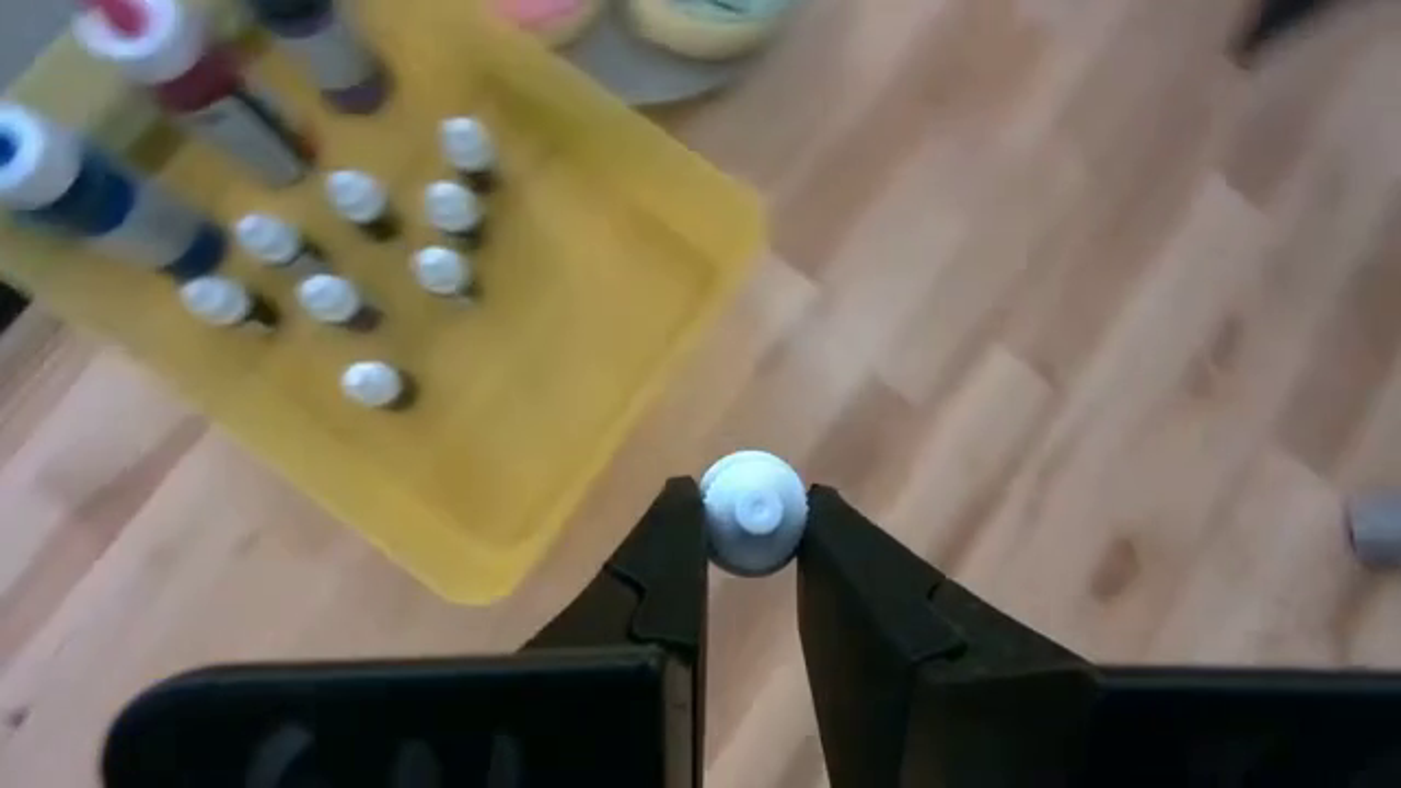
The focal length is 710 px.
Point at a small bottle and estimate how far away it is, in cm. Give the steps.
Location: (71, 193)
Edge pixels: (83, 237), (119, 166)
Apparent size = √((119 − 83)² + (237 − 166)²) = 80 px
Physical size ≈ 2.8 cm
Depth = focal length × physical size ÷ apparent size = 710 × 2.8 ÷ 80 = 24.8 cm
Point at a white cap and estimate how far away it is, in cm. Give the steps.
Location: (40, 149)
Edge pixels: (41, 117), (41, 206)
Apparent size = 206 − 117 = 89 px
Physical size ≈ 2.8 cm
Depth = focal length × physical size ÷ apparent size = 710 × 2.8 ÷ 89 = 22.3 cm
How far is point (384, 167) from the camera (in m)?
0.325
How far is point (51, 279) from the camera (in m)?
0.259
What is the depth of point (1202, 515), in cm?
33.9
